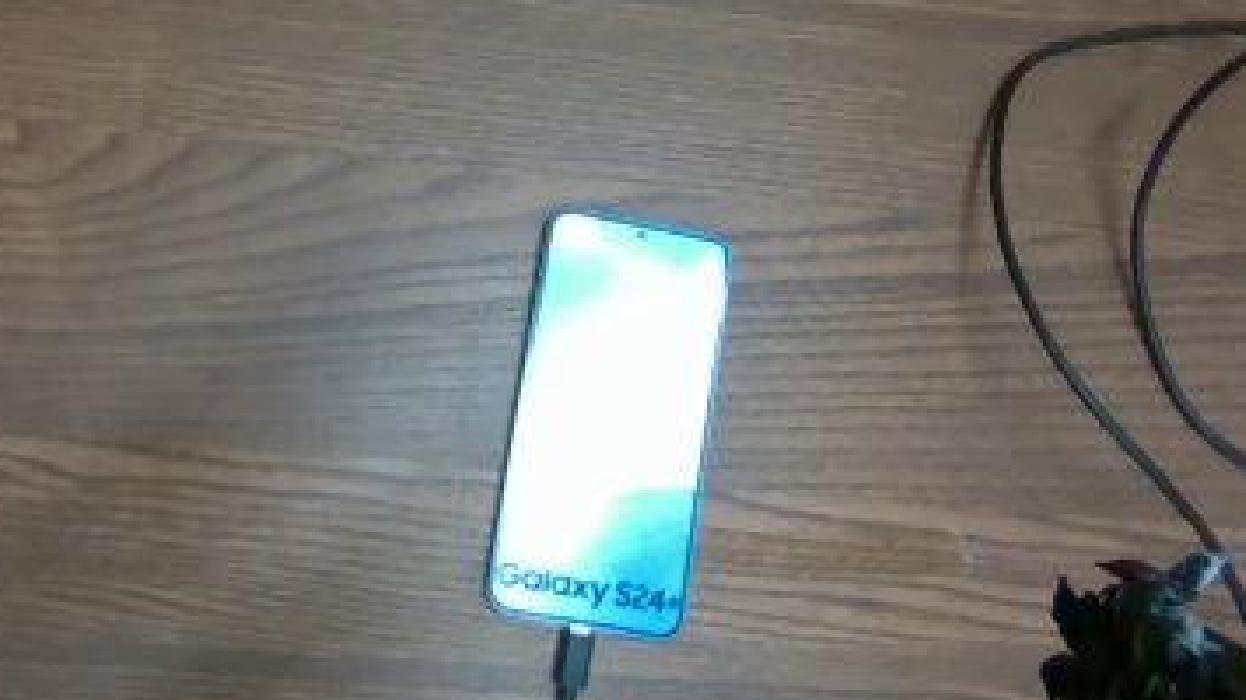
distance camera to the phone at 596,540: 0.43 meters
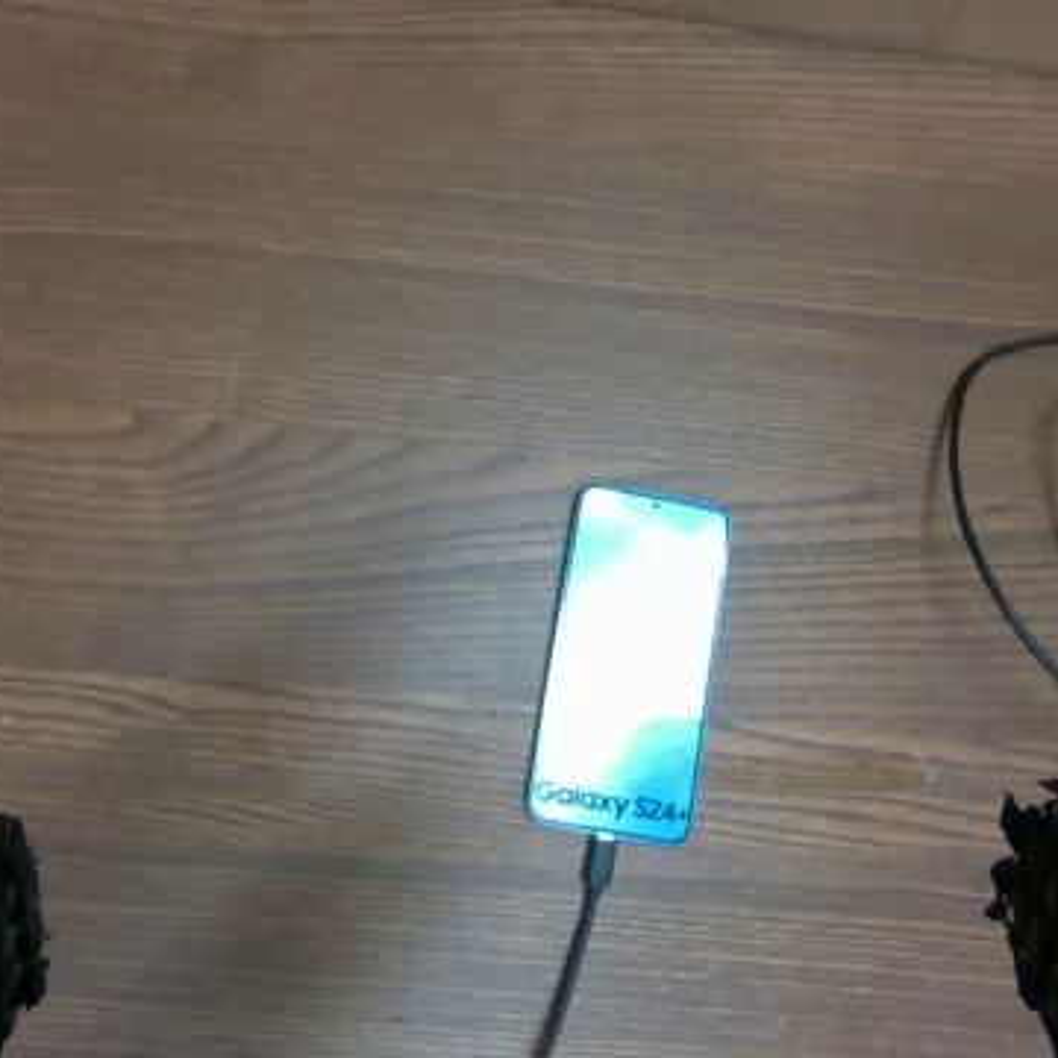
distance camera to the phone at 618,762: 0.43 meters
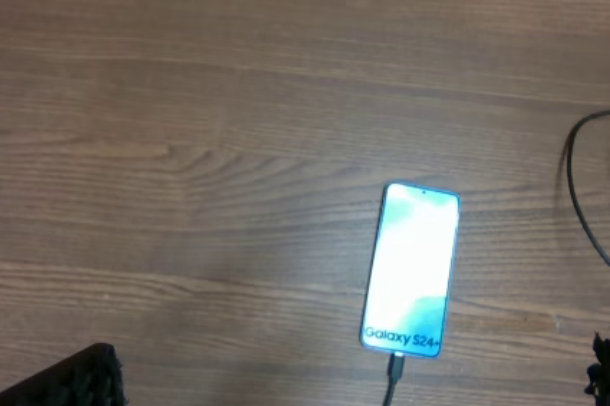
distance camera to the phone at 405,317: 0.43 meters
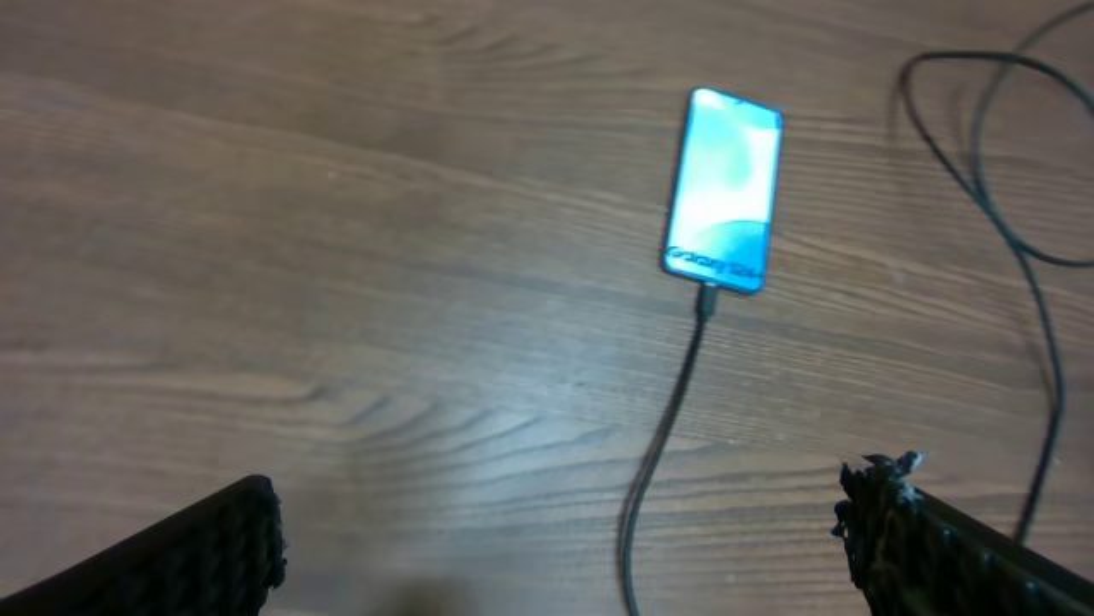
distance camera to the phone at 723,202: 0.41 meters
